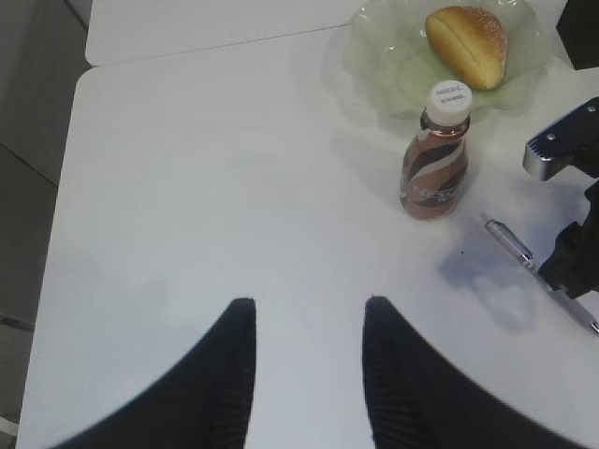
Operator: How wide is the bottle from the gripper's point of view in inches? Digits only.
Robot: 1.9
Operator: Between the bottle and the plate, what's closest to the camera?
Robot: bottle
